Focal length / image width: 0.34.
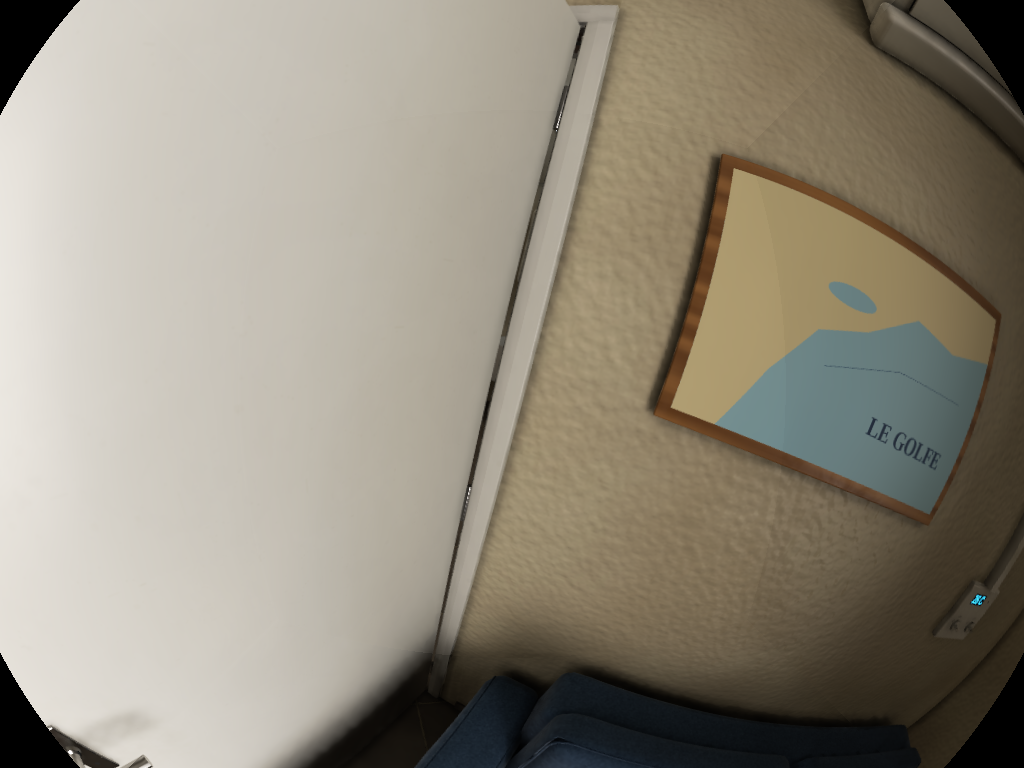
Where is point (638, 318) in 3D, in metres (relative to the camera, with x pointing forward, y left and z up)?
(0.462, -0.178, 0.092)

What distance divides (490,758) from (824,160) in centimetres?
124.5

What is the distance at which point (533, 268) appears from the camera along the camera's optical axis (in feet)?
1.65

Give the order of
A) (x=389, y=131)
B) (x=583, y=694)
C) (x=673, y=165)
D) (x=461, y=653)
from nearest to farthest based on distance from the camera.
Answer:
(x=389, y=131) → (x=673, y=165) → (x=583, y=694) → (x=461, y=653)

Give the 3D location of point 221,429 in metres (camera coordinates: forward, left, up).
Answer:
(0.203, 0.226, -0.035)

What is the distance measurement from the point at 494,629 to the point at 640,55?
1219 millimetres

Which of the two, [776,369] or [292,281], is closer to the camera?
[292,281]

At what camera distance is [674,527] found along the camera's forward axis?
0.49m

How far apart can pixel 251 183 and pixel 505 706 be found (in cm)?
100.8

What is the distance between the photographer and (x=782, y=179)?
31.1 cm

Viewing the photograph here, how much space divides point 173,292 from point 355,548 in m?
0.38

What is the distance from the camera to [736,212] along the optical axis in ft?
1.16

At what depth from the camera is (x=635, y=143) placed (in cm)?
40.7

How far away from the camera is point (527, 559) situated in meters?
0.62

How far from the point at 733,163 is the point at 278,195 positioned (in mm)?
518

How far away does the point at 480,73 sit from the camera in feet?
0.92

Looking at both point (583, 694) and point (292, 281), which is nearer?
point (292, 281)

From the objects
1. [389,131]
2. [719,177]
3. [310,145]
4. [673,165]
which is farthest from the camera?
[673,165]

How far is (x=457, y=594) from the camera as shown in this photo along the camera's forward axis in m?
0.72

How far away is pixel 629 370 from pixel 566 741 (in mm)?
666

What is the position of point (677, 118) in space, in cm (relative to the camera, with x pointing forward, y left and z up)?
(36.9, -24.5, 39.2)

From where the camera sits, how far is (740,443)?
0.41m
